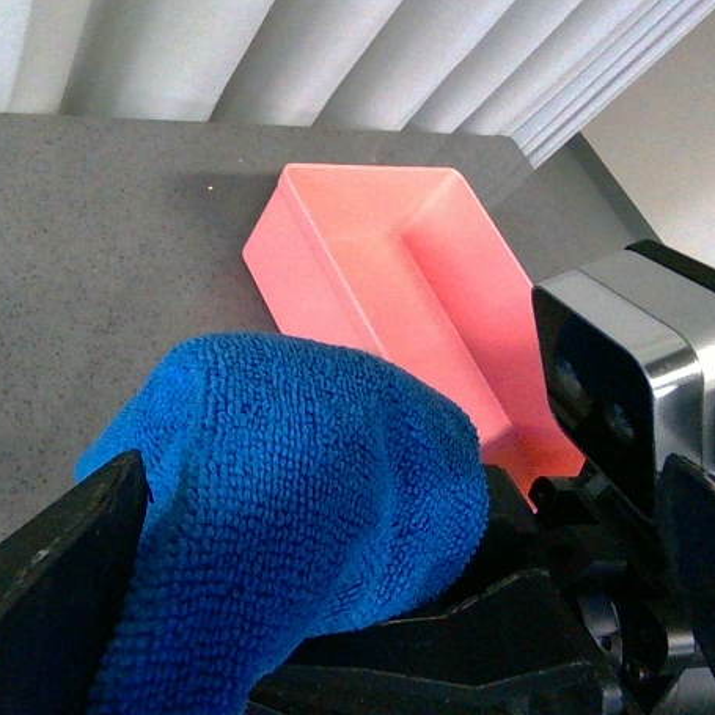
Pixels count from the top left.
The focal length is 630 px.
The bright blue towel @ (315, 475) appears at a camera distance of 4.1 inches.
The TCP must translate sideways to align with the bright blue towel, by 0.5 inches to the left.
